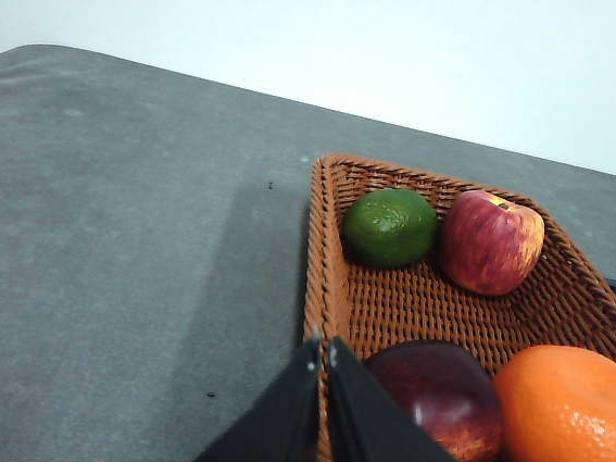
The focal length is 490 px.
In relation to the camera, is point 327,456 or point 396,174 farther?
point 396,174

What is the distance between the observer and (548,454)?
20.3 centimetres

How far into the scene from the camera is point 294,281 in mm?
351

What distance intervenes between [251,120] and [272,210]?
0.22 m

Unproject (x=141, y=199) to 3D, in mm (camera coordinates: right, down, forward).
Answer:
(-132, -25, 399)

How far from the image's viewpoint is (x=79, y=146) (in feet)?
1.48

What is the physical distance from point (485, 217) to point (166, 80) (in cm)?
49.0

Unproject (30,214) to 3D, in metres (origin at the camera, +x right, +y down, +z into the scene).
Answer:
(-0.192, -0.011, 0.352)

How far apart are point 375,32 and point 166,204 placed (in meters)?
0.41

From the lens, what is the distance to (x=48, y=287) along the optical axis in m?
0.30

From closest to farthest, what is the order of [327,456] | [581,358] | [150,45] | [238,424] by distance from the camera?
[238,424] < [327,456] < [581,358] < [150,45]

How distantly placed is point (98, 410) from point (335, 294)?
0.408 ft

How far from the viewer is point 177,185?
43.1 centimetres

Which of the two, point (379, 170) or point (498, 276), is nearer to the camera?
point (498, 276)

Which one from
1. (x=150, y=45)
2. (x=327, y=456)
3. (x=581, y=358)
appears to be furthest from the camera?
(x=150, y=45)

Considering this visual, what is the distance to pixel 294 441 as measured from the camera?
0.08m

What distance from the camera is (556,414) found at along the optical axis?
20.5cm

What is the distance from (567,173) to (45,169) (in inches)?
26.26

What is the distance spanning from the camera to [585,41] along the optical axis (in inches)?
25.87

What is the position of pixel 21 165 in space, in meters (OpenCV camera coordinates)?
(-0.226, -0.052, 0.402)

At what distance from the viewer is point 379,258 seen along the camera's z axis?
13.46 inches

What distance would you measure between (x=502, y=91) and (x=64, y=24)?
1.987 ft

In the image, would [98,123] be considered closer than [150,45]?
Yes
